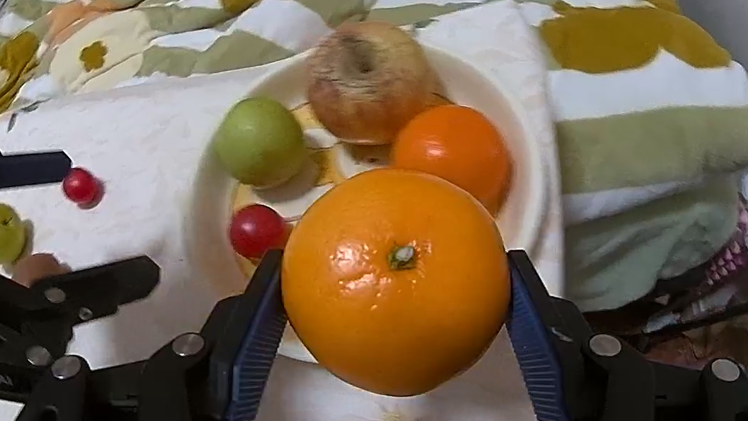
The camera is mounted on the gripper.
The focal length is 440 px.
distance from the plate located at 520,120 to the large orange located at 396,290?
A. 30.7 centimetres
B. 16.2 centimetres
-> B
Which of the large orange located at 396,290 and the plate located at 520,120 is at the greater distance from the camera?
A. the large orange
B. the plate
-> B
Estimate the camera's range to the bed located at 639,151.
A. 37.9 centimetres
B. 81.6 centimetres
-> A
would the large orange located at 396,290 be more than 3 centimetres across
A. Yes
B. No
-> A
